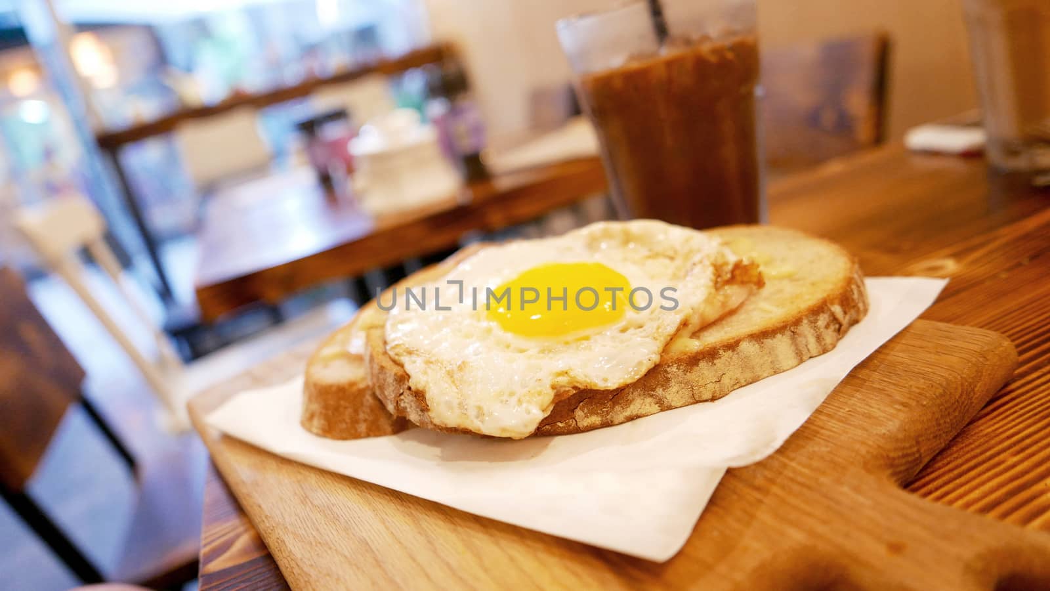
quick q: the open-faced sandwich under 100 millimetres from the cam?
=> no
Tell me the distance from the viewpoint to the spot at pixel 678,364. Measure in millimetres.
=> 268 millimetres
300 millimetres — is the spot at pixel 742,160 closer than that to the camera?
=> no
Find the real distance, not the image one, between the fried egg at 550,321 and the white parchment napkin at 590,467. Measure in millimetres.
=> 63 millimetres
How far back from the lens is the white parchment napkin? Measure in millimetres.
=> 248 millimetres
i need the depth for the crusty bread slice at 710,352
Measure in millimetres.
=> 268 millimetres
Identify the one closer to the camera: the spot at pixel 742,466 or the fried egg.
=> the spot at pixel 742,466
